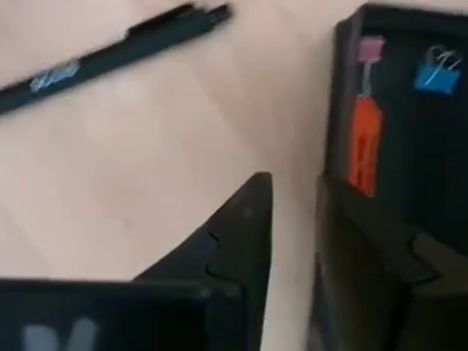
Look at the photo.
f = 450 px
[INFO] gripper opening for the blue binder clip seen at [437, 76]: 1.6 centimeters
